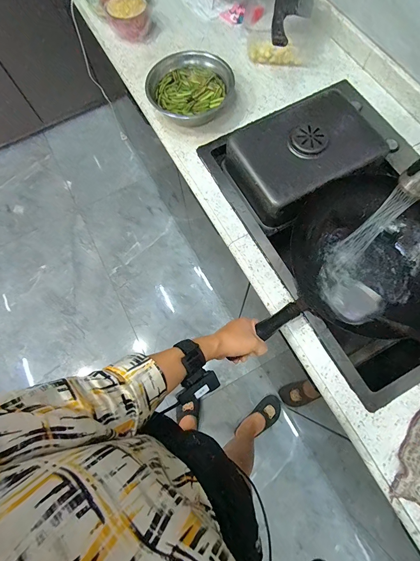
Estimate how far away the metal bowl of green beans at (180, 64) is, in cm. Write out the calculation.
Opposite edges: (145, 89), (234, 89)
Real size: about 23.2 cm
Size in pixels = 234 - 145 = 89 px
Focal length: about 290 px
Depth = focal length * real size / size in pixels = 290 * 23.2 / 89 = 75.6 cm
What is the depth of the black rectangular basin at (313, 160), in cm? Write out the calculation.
Opposite edges: (240, 190), (358, 110)
Real size: about 32.6 cm
Size in pixels = sqrt((358 - 240)^2 + (190 - 110)^2) = 143 px
Depth = focal length * real size / size in pixels = 290 * 32.6 / 143 = 66.1 cm
